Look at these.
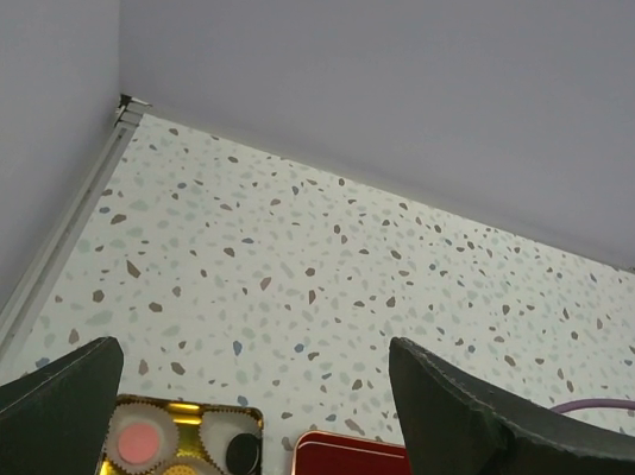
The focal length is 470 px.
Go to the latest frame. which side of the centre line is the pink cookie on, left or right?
left
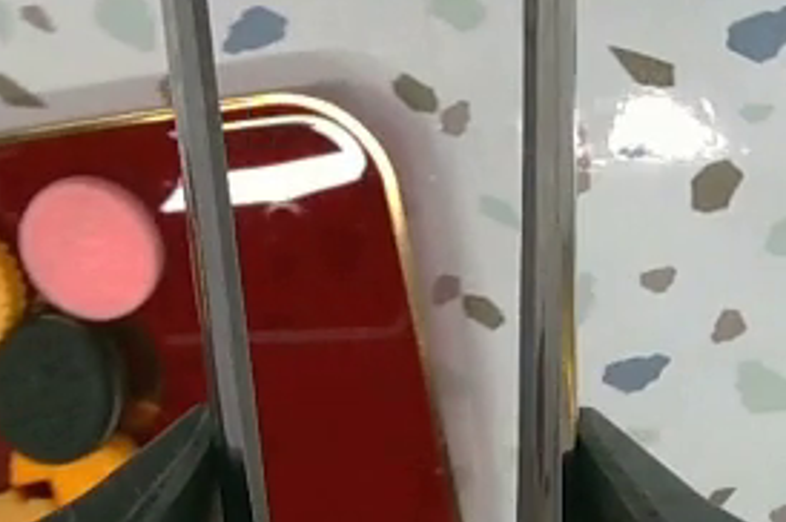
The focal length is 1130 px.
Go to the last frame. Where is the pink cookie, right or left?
left
